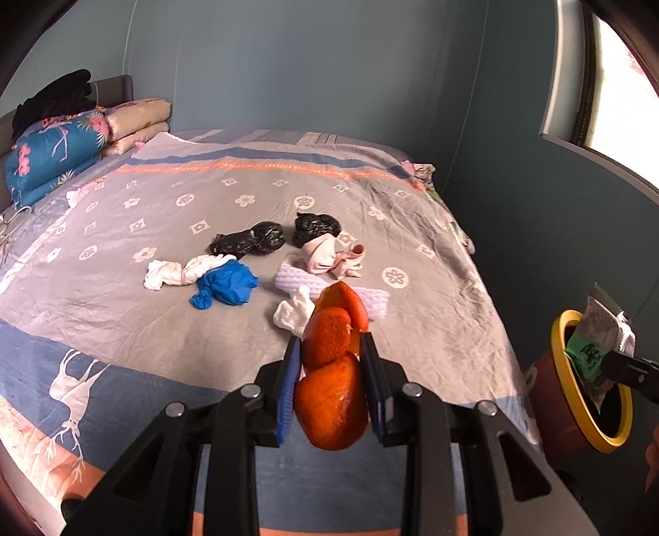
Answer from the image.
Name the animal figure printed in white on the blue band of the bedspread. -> A deer
Estimate the real-world distance between the orange peel located at column 334, row 371 and the spot located at column 227, row 285. -> 9.8in.
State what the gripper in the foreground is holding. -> A piece of orange peel
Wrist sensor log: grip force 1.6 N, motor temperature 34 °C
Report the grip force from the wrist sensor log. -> 1.6 N
What is the true 3D distance from the patterned grey bedspread located at column 165, row 330 to the surface at column 466, row 90? -> 73.0in.
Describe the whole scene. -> A gripper holds an orange, peel-like item over a bed in a room with blue-grey walls. Small crumpled items in black, white, blue and pink lie on the bedspread, with folded bedding piled at the far left. On the right, a bin with a yellow rim stands below a bright window, and a second gripper holds a clear and green wrapper near it.
